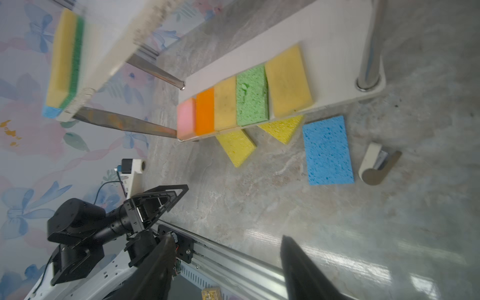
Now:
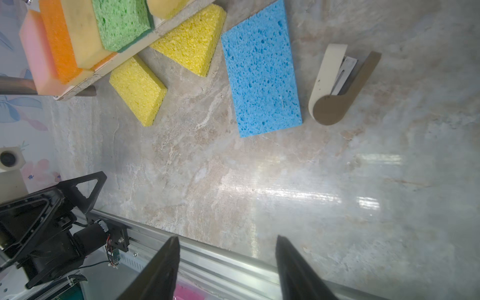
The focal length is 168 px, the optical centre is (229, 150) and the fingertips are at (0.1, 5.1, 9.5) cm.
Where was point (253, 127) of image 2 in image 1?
[319, 179]
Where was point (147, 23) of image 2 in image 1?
[267, 117]
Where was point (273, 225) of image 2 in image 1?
[329, 252]
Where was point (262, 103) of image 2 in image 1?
[327, 166]
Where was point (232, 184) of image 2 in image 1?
[297, 216]
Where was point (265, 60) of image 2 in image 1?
[330, 143]
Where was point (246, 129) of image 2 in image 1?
[314, 180]
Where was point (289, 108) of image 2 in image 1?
[345, 172]
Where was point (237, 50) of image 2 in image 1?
[312, 134]
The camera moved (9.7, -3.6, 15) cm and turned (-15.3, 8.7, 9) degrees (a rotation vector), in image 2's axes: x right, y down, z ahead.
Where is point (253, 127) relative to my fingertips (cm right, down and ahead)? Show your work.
In image 1: (319, 179)
Lens distortion: small
Corrected for the turn = (319, 179) rotated by (15.3, -8.7, -9) degrees = (288, 122)
Disparity in x = 288 - 253 = 35 px
Pixels from centre = 288 - 229 = 59 px
Depth = (focal length * move right - pixels from centre * move ahead) / disparity = (168 * 9.7 - 59 * 15) / 35 = (1629.6 - 885) / 35 = 744.6 / 35 = 21.3 cm
Right of the camera ~ 2.9 cm
Down from the camera ~ -2.7 cm
Offset = (right, down, depth) - fingertips = (2.9, -2.7, 21.3) - (0.1, 5.1, 9.5) = (2.8, -7.8, 11.8) cm
Between the fingers? no
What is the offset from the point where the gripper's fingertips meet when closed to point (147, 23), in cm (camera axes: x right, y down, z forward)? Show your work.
In image 1: (267, 117)
Lens distortion: small
Corrected for the turn = (267, 117) rotated by (15.3, -8.7, -9) degrees = (234, 64)
Disparity in x = 234 - 147 = 87 px
Pixels from centre = 234 - 229 = 5 px
Depth = (focal length * move right - pixels from centre * move ahead) / disparity = (168 * 9.7 - 5 * 15) / 87 = (1629.6 - 75) / 87 = 1554.6 / 87 = 17.9 cm
Right of the camera ~ -8.8 cm
Down from the camera ~ -12.6 cm
Offset = (right, down, depth) - fingertips = (-8.8, -12.6, 17.9) - (0.1, 5.1, 9.5) = (-8.9, -17.7, 8.4) cm
Between the fingers? no
